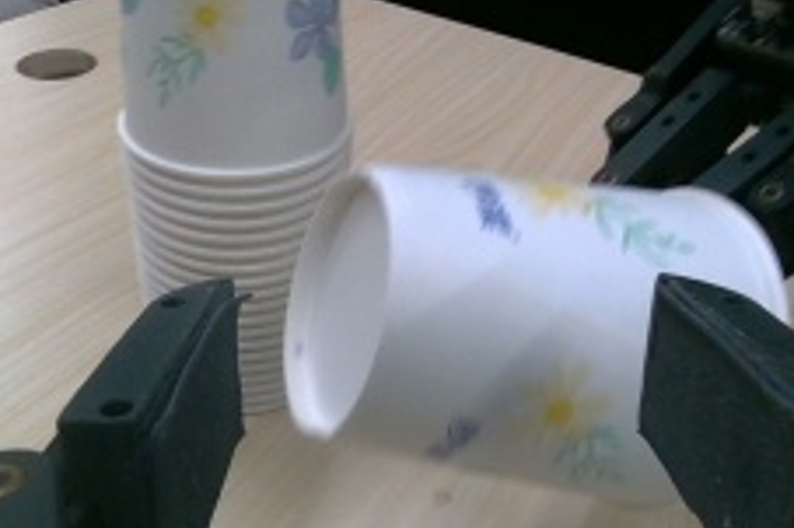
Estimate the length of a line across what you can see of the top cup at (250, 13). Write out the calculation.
Real span ≈ 5.6 cm
Edge pixels: (125, 18), (338, 10)
Span in the image = √((338 − 125)² + (18 − 10)²) = 213 px
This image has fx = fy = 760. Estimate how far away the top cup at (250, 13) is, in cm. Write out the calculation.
Distance = focal length × real span ÷ span in the image = 760 × 5.6 ÷ 213 = 20.0 cm
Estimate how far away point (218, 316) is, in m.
0.092
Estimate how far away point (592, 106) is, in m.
0.497
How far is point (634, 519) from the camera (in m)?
0.253
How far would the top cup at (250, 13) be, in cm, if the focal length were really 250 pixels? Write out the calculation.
Distance = focal length × real span ÷ span in the image = 250 × 5.6 ÷ 213 = 6.6 cm
